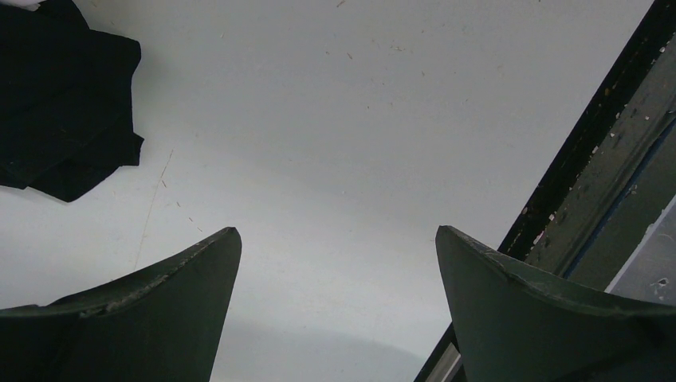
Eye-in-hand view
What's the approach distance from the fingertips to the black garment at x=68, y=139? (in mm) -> approx. 88 millimeters
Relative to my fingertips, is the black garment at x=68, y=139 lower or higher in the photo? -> higher
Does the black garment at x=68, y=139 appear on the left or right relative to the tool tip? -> left
